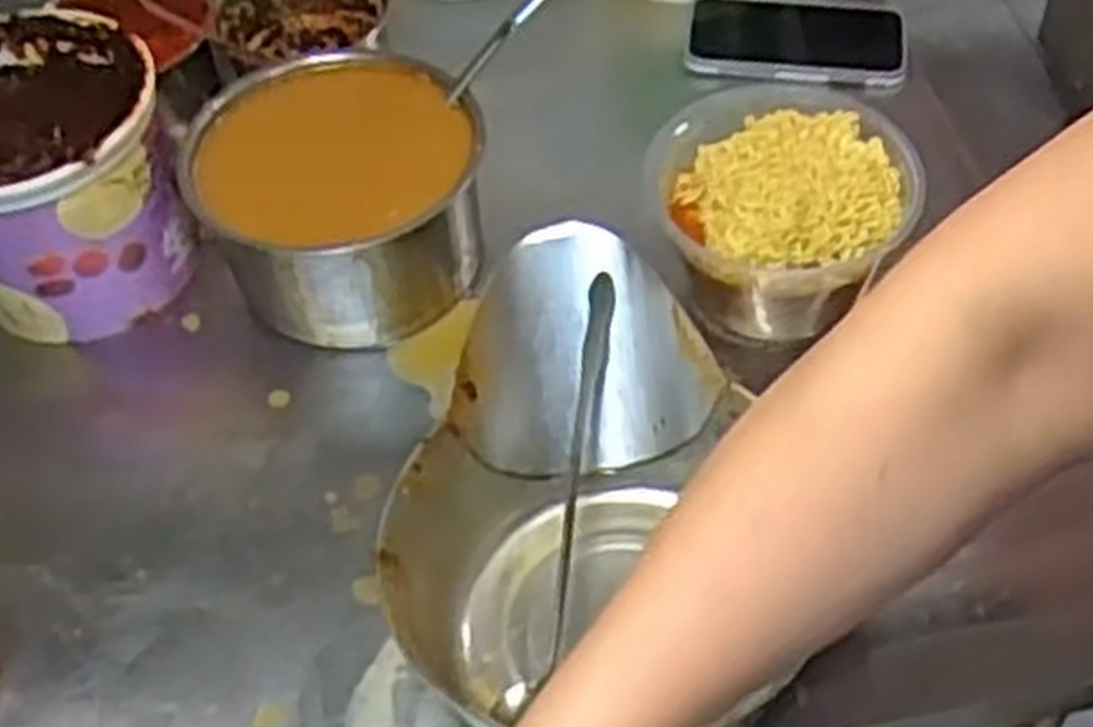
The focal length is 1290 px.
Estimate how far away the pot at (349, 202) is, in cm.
79.5
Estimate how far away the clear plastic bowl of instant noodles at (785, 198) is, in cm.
78.8
